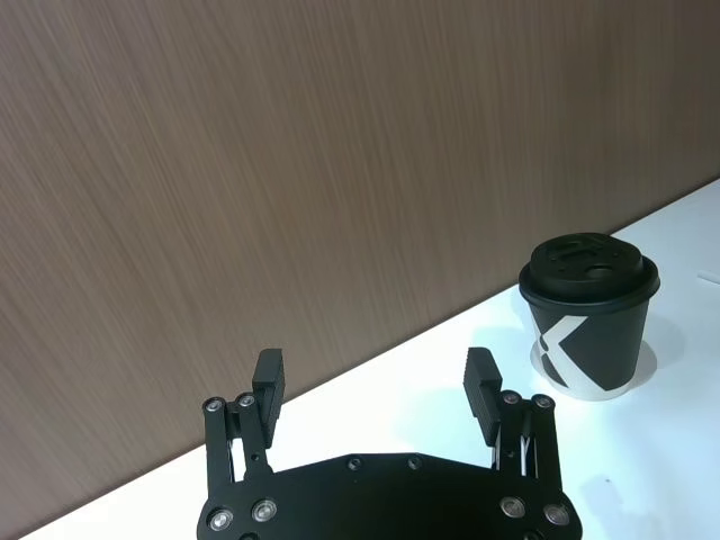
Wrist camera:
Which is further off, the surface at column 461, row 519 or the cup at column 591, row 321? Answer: the cup at column 591, row 321
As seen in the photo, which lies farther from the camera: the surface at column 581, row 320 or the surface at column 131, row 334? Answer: the surface at column 131, row 334
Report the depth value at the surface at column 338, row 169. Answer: around 0.384 m
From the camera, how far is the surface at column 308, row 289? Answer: around 0.406 m
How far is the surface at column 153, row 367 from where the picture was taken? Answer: around 0.367 m
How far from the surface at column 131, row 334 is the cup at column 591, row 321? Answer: around 0.341 m
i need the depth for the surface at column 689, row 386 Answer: around 0.324 m
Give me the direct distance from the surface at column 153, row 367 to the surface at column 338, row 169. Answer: around 0.228 m
